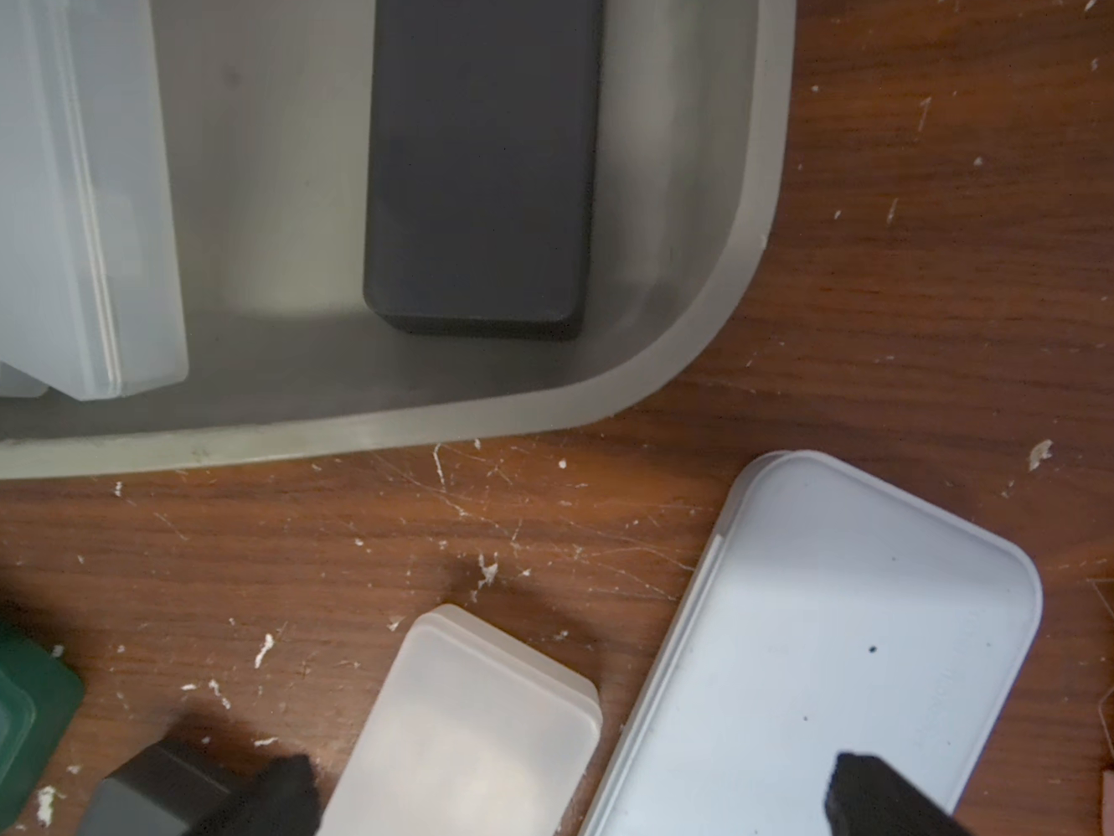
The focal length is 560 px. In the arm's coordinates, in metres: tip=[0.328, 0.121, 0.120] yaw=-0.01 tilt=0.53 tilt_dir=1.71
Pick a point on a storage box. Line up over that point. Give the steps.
Storage box: at (241, 441)
Spot straight below the gripper: (569, 642)
Error right in the picture ≈ -0.078 m
Error up in the picture ≈ 0.059 m
Picture right, in the arm's axes = (cos(yaw), sin(yaw)) = (cos(-0.01), sin(-0.01)) = (1.000, -0.010)
Picture up, in the arm's axes = (-sin(yaw), cos(yaw)) = (0.010, 1.000)
Move = error right * picture right + error up * picture up = -0.078 * (1.000, -0.010) + 0.059 * (0.010, 1.000) = (-0.077, 0.060) m
Goal = tip + move = (0.328, 0.121) + (-0.077, 0.060) = (0.251, 0.181) m
Length of the move = sqrt((-0.077)^2 + 0.060^2) = 0.098 m
Lined up before moving (within 0.02 m)? 0.098 >= 0.02, so no
